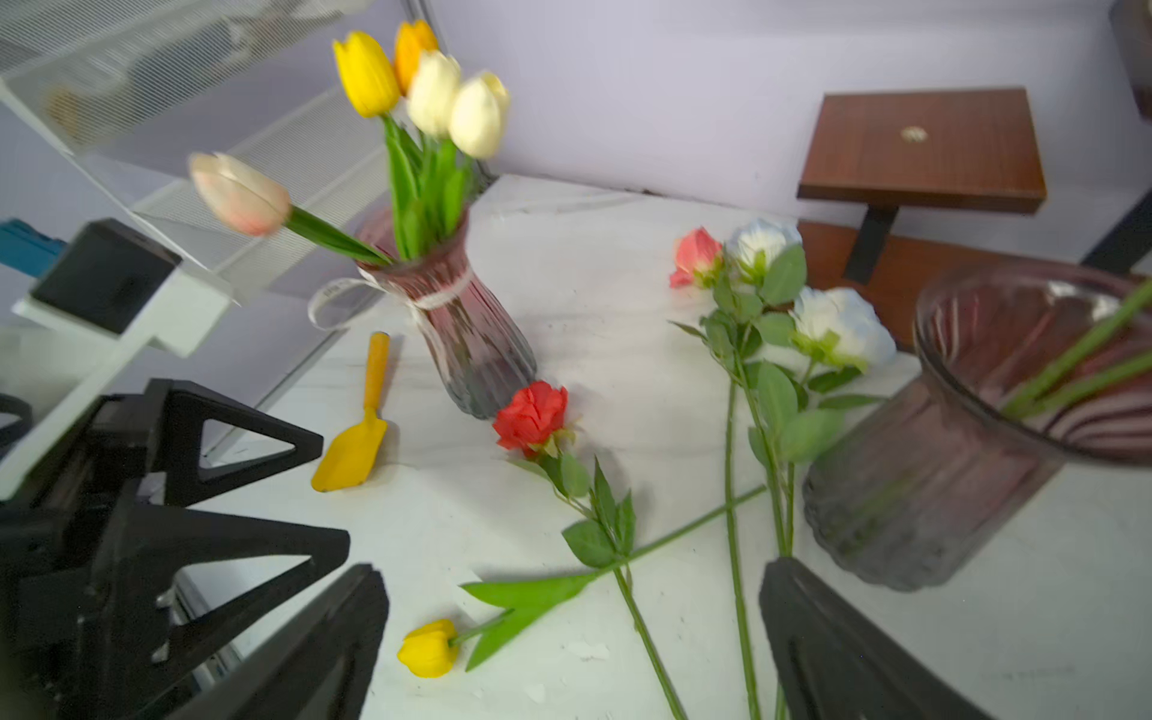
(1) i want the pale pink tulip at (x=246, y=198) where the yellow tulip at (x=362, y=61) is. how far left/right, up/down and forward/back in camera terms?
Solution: 4.8 centimeters right, 9.5 centimeters up, 3.3 centimeters forward
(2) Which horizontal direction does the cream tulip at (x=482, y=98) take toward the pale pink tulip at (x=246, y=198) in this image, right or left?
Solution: Left
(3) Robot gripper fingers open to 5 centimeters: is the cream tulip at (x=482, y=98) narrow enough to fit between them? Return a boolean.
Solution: True
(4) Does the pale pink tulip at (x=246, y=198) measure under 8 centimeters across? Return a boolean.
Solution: True
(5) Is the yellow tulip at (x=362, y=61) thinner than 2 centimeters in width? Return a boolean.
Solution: False
